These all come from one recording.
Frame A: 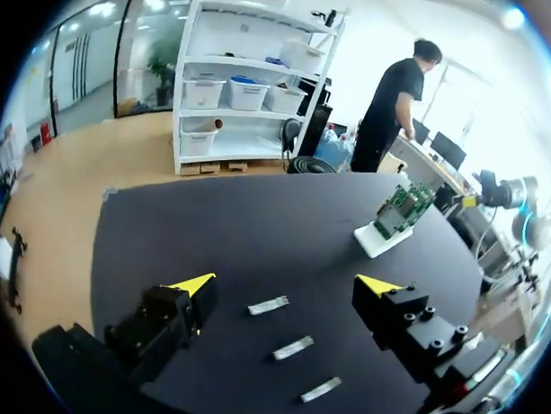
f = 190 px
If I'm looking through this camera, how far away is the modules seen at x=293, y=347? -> 8.0in
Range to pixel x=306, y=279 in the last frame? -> 11.7in
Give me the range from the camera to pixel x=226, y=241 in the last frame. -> 12.3in
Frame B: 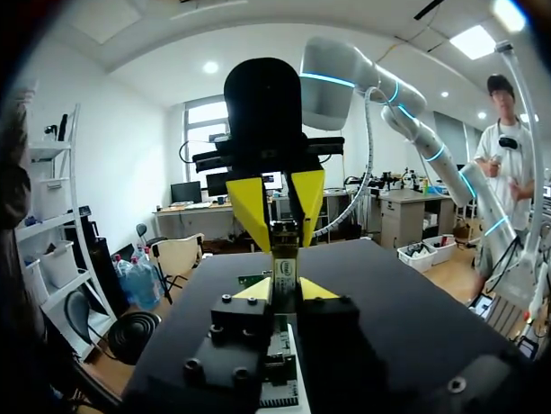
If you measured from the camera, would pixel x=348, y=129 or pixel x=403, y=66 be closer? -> Pixel x=403, y=66
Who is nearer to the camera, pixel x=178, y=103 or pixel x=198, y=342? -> Pixel x=198, y=342
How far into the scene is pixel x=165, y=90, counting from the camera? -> 84.3in
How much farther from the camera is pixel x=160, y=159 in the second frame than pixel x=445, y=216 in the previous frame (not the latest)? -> 41.3in
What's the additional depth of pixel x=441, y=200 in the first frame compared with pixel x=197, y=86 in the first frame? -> 29.2in
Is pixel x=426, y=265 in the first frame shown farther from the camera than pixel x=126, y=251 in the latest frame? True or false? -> False
